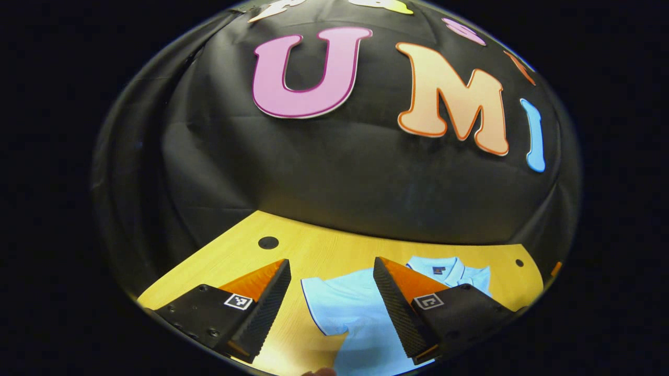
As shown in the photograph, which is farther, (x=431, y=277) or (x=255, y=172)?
(x=255, y=172)

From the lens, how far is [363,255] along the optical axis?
0.349m

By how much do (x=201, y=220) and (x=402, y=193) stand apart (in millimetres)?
665

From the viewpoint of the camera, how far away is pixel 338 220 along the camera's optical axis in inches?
16.95

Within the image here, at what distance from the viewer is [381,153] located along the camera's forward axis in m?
0.333

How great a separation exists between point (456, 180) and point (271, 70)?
1.775 ft

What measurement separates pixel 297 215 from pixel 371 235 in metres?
0.216

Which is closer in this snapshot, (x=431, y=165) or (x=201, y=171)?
(x=431, y=165)

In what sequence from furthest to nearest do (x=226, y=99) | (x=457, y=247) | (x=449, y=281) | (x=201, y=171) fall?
(x=201, y=171) > (x=457, y=247) > (x=226, y=99) > (x=449, y=281)

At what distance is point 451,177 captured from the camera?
321 mm

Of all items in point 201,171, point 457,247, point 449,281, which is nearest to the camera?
point 449,281

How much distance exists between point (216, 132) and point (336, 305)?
560mm

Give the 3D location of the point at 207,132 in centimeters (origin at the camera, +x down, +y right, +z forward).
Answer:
(-20.3, -39.5, 37.4)

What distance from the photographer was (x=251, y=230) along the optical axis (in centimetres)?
38.9

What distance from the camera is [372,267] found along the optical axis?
31.2 cm

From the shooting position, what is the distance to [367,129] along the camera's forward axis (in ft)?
1.037

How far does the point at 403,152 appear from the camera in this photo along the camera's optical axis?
1.057 feet

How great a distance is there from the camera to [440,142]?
0.961 ft

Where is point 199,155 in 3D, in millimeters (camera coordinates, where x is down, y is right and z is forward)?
(-127, -439, 401)

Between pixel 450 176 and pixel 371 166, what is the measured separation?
7.56 inches

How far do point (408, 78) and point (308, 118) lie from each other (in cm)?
24.3

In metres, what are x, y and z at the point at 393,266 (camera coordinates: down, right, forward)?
(0.072, 0.049, 0.119)
